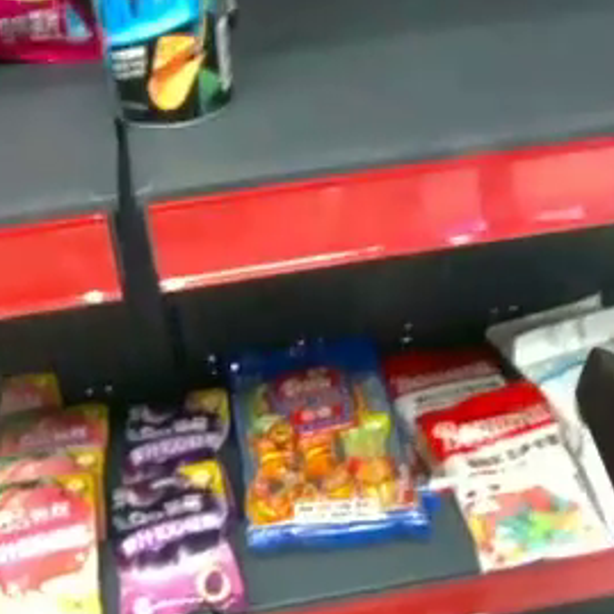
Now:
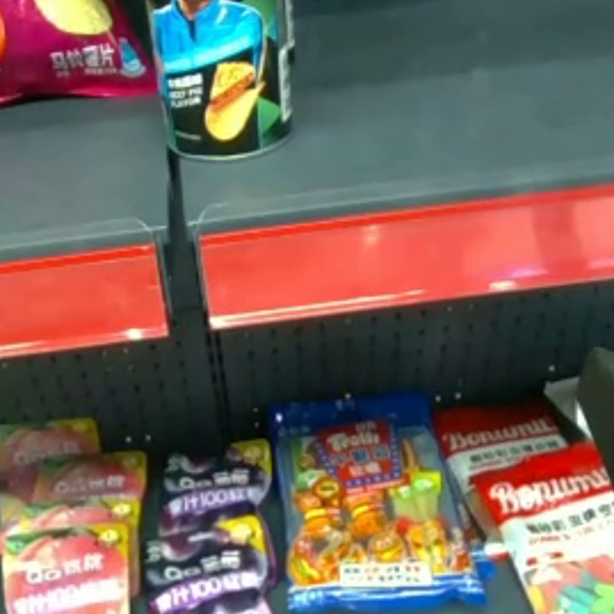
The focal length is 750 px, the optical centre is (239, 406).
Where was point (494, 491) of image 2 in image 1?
[437, 430]
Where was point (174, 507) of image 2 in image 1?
[136, 456]
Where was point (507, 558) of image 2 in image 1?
[450, 491]
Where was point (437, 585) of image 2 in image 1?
[385, 519]
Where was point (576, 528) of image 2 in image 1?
[512, 462]
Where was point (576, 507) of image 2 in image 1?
[512, 442]
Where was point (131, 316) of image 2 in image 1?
[86, 281]
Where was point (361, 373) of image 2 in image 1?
[312, 321]
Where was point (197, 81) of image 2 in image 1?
[140, 53]
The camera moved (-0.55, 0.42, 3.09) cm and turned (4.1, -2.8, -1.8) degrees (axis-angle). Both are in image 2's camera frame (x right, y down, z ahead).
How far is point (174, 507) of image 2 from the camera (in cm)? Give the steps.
Same point in image 1: (136, 456)
Lens distortion: small
Corrected for the turn = (136, 456) rotated by (-4.1, 2.8, 1.8) degrees = (170, 507)
Shift in x = 170 - 174 = -4 px, too small to triangulate
Depth by eye: about 71.3 cm
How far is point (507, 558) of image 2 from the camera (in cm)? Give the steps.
Same point in image 1: (450, 491)
Lens distortion: small
Corrected for the turn = (450, 491) rotated by (-4.1, 2.8, 1.8) degrees = (489, 555)
Shift in x = 489 - 507 = -18 px
Pixels from centre = 489 - 239 = 250 px
Depth = (focal length * move right - pixels from centre * move ahead) / shift = (750 * (-0.55) - 250 * 3.09) / (-18) = (-412.5 - 772.5) / (-18) = -1185 / (-18) = 65.8 cm
